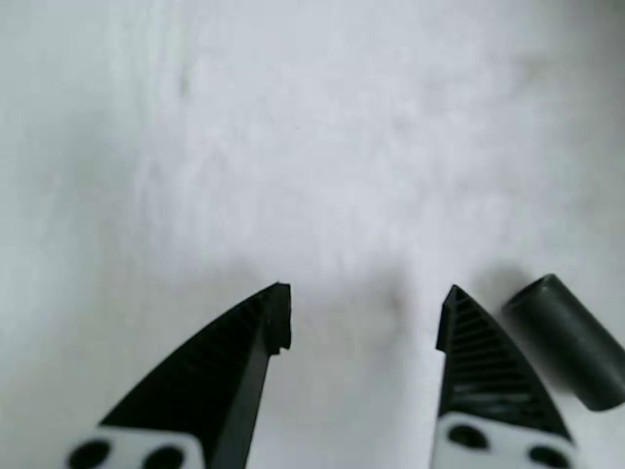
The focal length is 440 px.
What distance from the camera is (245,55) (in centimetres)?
16.7

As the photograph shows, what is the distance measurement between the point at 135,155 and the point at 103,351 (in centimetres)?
7.0

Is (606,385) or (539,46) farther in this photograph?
(539,46)

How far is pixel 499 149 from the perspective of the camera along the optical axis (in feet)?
0.480

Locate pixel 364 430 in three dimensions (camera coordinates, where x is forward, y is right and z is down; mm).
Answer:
(134, 16, 60)

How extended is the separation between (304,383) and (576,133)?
4.70 inches

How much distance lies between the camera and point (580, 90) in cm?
14.7

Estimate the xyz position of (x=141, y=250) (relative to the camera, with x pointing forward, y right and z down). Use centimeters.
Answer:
(15.6, -6.1, 0.6)

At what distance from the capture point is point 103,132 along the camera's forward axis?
0.552 ft

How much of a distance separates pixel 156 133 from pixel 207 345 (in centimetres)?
9.6

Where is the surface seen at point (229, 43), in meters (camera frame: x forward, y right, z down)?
(0.169, -0.032, -0.073)

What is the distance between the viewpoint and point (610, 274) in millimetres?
134

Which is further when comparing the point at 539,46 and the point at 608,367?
the point at 539,46

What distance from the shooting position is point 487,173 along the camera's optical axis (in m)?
0.145

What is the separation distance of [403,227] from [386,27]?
0.075 metres

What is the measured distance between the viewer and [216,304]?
0.487 ft

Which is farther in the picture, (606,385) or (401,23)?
(401,23)

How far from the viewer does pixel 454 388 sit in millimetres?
89

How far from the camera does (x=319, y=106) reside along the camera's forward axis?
0.158m

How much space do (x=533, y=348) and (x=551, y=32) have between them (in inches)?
4.21

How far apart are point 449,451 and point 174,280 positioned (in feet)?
0.355
